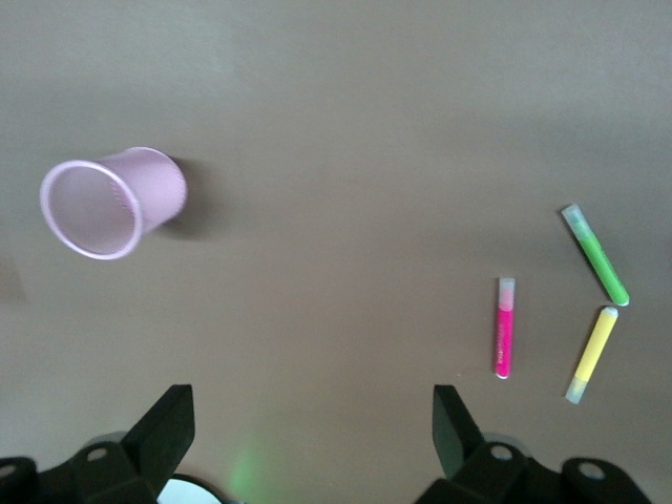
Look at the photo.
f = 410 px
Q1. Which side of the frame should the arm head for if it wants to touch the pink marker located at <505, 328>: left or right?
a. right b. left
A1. a. right

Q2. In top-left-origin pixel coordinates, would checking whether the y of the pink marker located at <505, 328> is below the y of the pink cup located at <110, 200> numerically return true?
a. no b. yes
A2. a. no

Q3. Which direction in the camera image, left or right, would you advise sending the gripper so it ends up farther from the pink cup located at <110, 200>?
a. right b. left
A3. a. right

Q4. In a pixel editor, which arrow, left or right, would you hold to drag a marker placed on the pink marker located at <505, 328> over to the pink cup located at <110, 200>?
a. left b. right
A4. a. left

